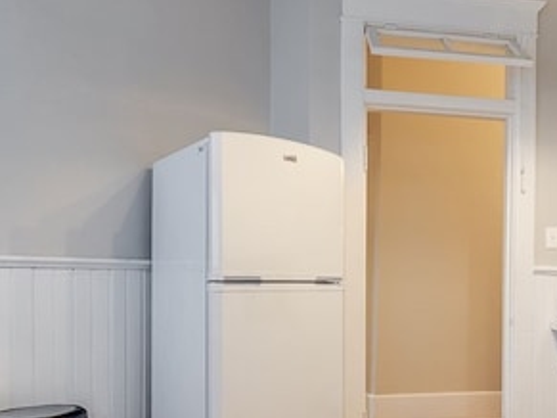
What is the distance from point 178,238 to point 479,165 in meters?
2.55

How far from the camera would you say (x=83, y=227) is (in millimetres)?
2429

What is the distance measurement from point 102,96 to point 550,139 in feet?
6.83

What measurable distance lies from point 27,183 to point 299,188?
998 millimetres

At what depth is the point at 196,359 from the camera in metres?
2.11

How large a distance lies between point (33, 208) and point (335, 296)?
1.18 meters

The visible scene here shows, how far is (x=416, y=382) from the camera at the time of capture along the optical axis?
12.5ft

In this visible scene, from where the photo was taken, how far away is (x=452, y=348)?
12.6 ft

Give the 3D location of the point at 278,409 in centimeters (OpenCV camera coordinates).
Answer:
(0, 76, 211)

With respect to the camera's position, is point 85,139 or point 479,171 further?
point 479,171

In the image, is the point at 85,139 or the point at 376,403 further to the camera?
the point at 376,403

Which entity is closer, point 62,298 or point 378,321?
point 62,298

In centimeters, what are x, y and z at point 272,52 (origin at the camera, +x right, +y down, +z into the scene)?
(0, -76, 299)

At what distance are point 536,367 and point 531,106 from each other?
1.32 m

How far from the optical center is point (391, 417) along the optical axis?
3757mm

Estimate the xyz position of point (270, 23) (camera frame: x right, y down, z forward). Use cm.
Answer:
(-1, -90, 302)

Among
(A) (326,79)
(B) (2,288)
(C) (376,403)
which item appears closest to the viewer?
(B) (2,288)

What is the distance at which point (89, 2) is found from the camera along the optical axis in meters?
2.53

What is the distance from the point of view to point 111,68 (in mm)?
2544

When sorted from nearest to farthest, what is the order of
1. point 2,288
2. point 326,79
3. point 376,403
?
point 2,288, point 326,79, point 376,403

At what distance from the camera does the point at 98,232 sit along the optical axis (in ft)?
8.07

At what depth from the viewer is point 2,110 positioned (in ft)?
7.60

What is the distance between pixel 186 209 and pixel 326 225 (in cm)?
53
